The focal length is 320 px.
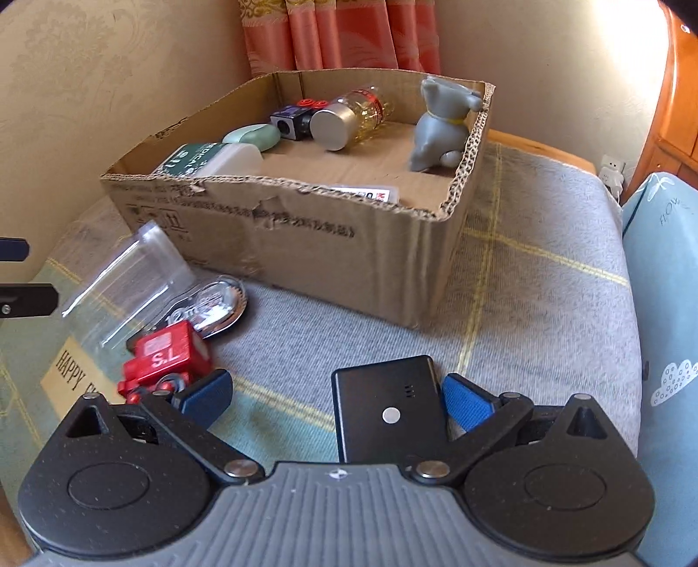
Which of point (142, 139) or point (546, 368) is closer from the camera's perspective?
point (546, 368)

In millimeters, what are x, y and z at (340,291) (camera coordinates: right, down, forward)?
(1, -4, 166)

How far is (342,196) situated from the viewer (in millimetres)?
117

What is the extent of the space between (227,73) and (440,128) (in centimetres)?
45.5

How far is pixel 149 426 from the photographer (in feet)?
0.246

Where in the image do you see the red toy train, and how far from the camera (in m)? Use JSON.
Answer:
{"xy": [168, 362], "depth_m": 0.143}

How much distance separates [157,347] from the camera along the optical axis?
15.0 cm

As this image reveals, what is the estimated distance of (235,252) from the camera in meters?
0.181

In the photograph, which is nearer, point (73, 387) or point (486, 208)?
point (73, 387)

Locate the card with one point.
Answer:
(371, 193)

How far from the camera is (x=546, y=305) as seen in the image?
17.0cm

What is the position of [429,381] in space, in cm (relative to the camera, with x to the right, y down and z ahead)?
(4.3, 3.8, 14.5)

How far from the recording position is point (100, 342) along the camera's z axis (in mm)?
191

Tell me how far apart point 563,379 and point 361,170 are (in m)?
0.203

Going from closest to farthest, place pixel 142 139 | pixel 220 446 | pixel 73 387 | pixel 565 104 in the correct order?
pixel 220 446 → pixel 73 387 → pixel 142 139 → pixel 565 104

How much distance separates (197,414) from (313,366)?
77 mm

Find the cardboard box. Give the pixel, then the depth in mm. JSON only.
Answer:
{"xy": [306, 244], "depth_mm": 147}

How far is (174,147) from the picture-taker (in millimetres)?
243

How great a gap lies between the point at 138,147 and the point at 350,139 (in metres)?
0.181

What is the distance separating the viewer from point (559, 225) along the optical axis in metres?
0.211
